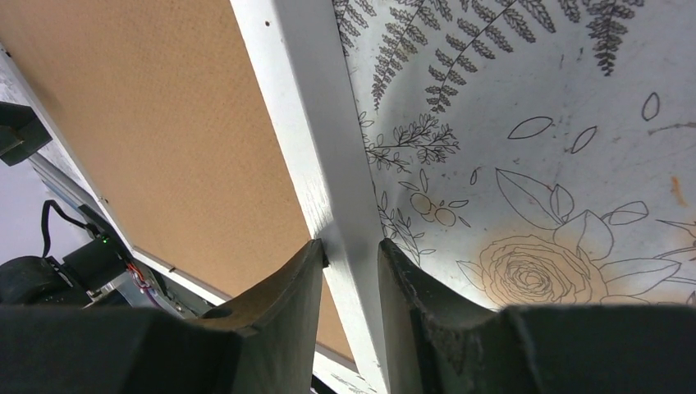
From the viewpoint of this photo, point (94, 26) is 18.9 cm away.
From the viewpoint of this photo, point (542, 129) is 9.7 cm away.
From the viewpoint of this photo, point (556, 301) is 12.4 cm away.
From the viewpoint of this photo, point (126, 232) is 38.4 cm away.
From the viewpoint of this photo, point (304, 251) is 12.5 cm away.
